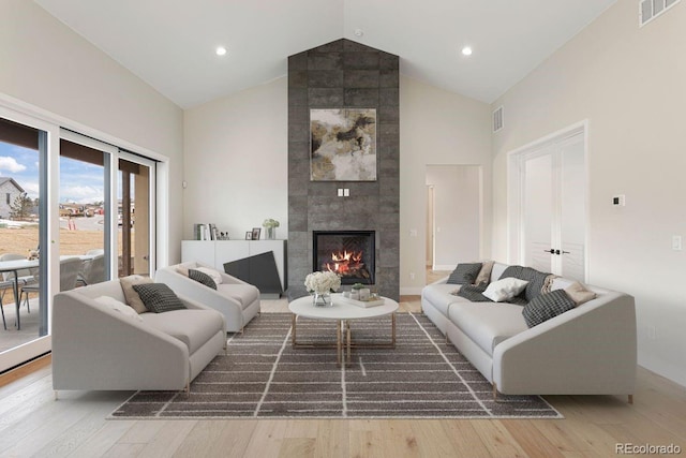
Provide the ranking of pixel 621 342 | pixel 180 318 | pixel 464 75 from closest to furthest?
pixel 621 342 → pixel 180 318 → pixel 464 75

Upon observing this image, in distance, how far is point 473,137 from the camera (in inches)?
279

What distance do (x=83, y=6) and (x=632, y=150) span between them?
509 cm

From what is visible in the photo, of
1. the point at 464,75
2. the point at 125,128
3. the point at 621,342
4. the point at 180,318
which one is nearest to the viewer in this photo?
the point at 621,342

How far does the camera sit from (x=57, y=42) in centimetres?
387

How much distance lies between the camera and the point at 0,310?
3.53 meters

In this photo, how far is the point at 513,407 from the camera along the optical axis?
276 cm

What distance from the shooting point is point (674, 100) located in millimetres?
3207

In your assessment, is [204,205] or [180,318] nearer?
[180,318]

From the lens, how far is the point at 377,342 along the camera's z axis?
13.7ft

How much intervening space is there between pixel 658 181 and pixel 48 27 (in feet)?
17.7

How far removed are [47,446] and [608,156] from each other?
485 centimetres

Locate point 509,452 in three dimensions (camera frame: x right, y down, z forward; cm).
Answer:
(89, 119, 224)

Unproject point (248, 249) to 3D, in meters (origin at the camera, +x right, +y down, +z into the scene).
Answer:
(-1.48, 0.32, 6.55)

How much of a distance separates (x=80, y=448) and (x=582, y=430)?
2.83 meters

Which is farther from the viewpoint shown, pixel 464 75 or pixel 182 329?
pixel 464 75

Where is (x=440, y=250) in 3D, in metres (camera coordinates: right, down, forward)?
(2.43, 0.54, 10.50)

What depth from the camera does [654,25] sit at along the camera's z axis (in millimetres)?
3400

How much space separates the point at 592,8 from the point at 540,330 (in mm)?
3230

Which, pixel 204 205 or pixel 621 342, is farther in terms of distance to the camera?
pixel 204 205

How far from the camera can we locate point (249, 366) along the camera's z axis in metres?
3.53

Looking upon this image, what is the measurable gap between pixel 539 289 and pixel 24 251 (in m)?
4.58

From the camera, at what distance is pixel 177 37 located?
193 inches
